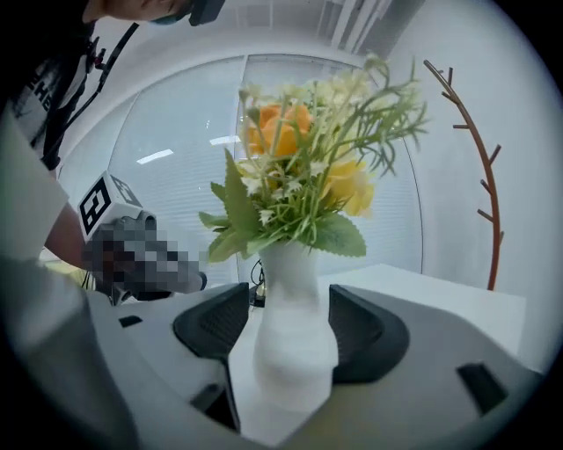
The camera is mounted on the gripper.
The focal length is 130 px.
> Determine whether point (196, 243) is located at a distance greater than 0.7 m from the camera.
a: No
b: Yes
a
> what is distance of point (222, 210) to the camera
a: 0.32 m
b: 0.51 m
b
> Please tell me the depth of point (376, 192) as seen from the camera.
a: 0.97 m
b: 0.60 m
b
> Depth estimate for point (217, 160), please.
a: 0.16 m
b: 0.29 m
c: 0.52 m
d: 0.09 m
c
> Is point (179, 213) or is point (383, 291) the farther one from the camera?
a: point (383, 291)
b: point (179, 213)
b
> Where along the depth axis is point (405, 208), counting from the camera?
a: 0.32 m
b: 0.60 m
b
